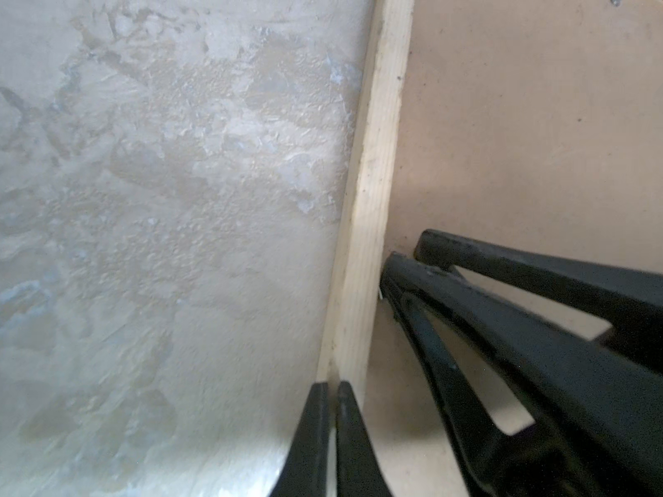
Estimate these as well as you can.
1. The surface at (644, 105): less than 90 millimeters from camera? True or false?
false
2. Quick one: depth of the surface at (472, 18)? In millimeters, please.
144
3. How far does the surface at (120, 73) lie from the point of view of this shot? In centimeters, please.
11.1
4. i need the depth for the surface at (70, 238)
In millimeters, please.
104
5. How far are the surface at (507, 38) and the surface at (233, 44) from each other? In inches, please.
5.6
